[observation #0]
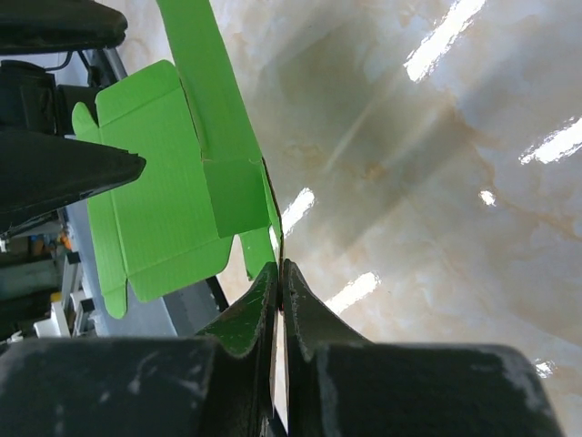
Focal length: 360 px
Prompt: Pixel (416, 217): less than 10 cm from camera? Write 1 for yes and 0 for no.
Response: 0

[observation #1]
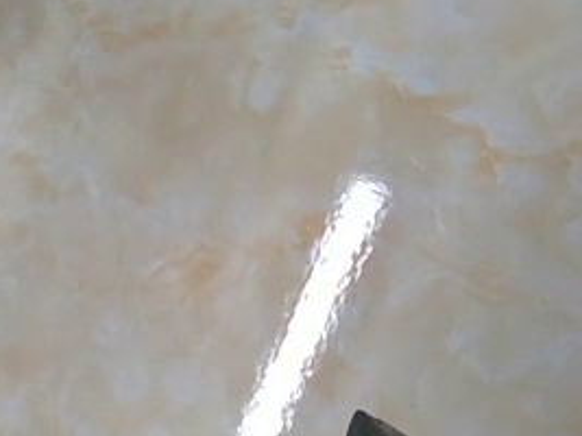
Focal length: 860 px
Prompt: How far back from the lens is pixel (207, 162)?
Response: about 32.3 cm

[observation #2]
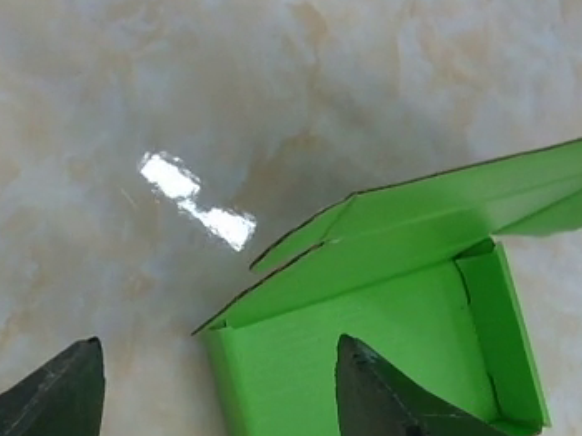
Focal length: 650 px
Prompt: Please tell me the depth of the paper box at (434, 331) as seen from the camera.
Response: about 29.0 cm

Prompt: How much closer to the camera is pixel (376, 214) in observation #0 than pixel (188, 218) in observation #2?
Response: 5.1 cm

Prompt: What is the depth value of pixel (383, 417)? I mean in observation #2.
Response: about 10.4 cm

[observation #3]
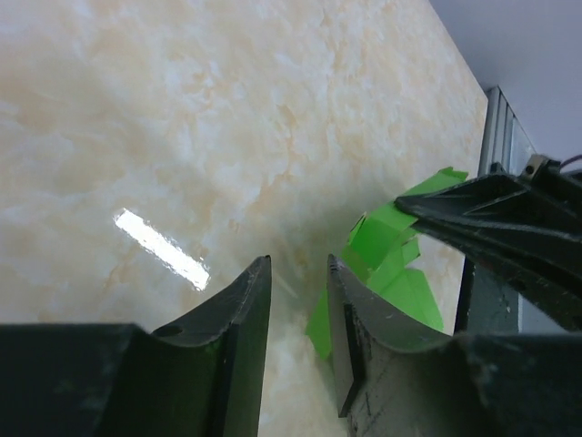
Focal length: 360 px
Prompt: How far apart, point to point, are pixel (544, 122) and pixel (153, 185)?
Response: about 77.6 cm

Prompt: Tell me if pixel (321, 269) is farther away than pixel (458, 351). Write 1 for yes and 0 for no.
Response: 1

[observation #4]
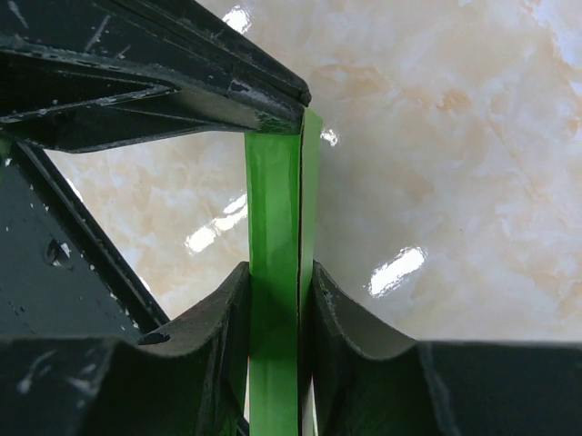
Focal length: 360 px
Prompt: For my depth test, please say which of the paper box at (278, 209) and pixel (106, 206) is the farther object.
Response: pixel (106, 206)

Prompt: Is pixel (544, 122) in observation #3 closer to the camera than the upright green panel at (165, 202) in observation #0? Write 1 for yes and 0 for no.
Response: 0

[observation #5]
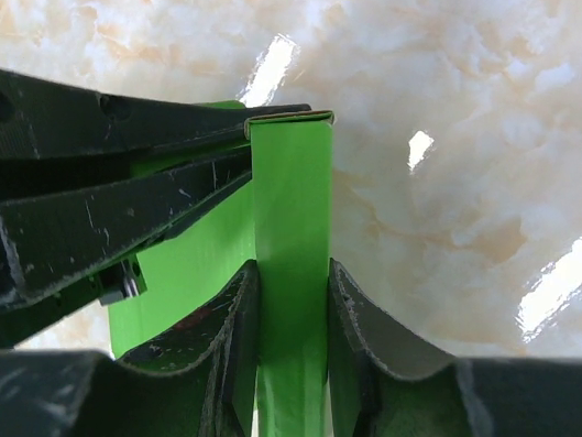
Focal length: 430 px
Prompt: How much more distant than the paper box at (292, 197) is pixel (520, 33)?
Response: about 3.6 cm

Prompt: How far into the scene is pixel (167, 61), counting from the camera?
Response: about 22.5 cm

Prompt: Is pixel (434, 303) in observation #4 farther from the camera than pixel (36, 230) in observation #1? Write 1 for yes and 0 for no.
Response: 0

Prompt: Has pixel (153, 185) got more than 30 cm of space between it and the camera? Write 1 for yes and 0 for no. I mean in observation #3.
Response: 0

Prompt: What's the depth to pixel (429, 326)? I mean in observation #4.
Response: about 20.4 cm

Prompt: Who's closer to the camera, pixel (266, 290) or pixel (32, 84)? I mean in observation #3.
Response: pixel (266, 290)

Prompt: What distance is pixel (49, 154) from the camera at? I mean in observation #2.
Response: about 23.2 cm

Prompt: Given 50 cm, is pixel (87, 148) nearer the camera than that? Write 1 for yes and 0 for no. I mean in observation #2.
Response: 1

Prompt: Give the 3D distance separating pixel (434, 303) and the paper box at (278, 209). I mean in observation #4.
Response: about 12.9 cm

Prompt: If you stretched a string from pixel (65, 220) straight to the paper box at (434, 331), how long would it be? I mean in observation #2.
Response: about 16.4 cm

